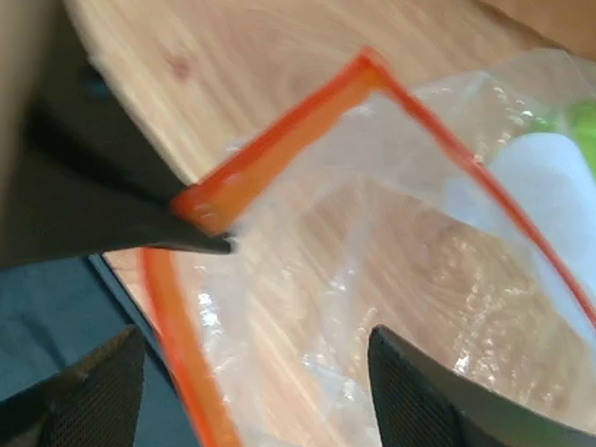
What's the distance from my viewpoint to the spot at column 495, row 365? 11.3 inches
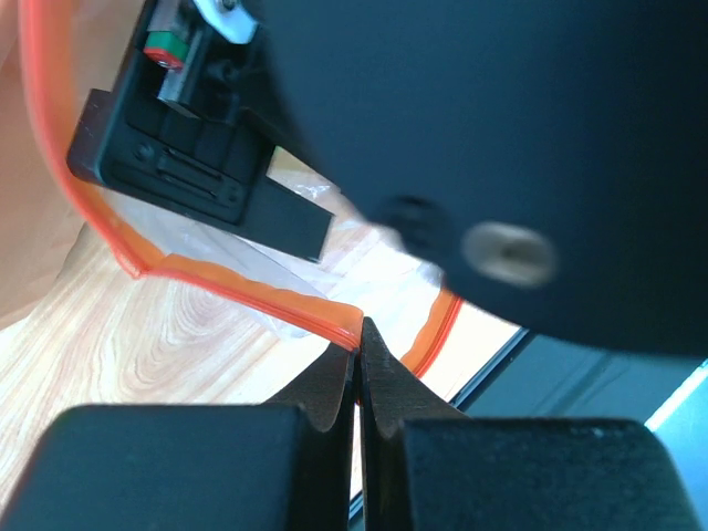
What's the distance from my viewpoint to the spot at column 393, row 292? 11.2 inches
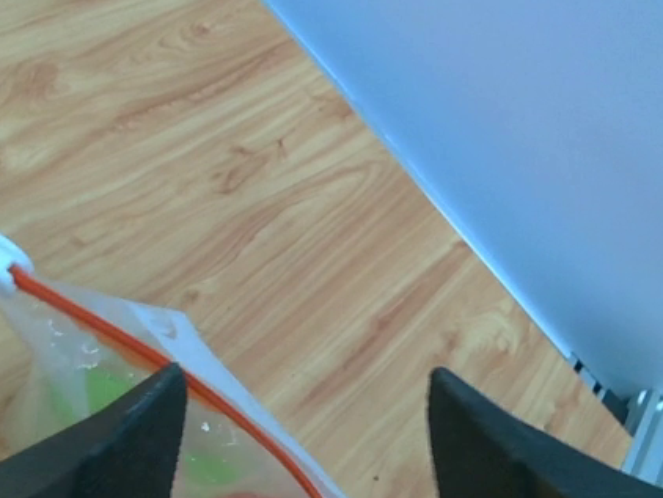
What's the distance from my viewpoint to the spot at column 249, row 104? 21.1 inches
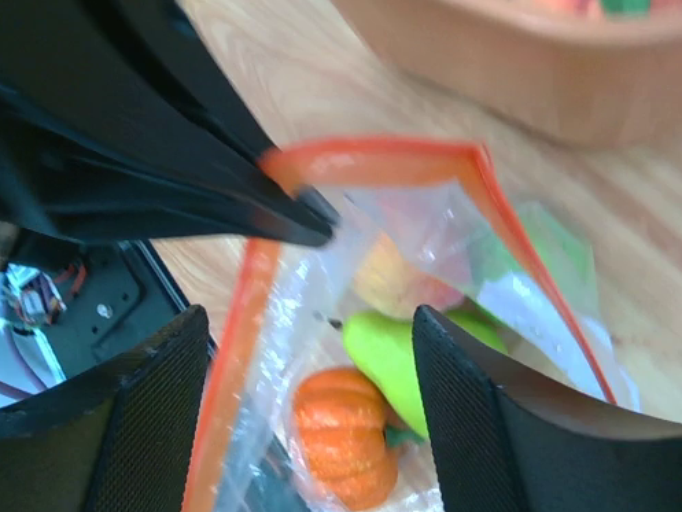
What's the distance from my viewpoint to the spot at column 498, row 179? 13.8 inches
